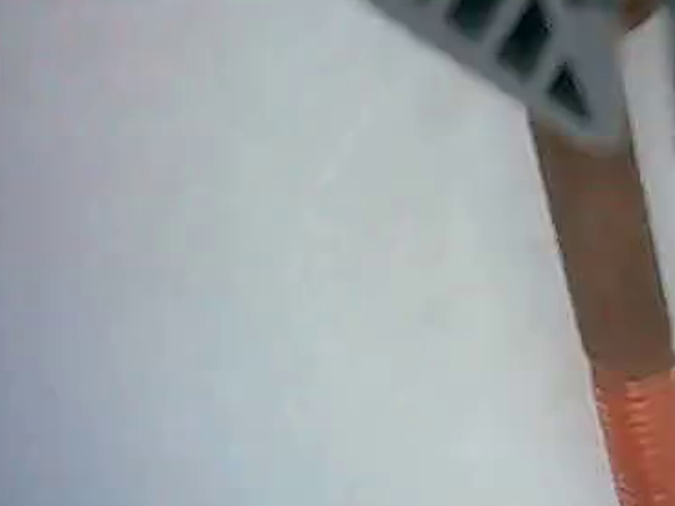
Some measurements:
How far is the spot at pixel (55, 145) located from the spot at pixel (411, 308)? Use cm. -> That's roughly 9.7cm.
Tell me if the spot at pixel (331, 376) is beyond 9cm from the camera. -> Yes.
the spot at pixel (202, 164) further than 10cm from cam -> Yes.
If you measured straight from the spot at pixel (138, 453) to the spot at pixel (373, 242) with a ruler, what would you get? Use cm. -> They're about 7.0cm apart.
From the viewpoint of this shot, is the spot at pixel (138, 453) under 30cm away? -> Yes.
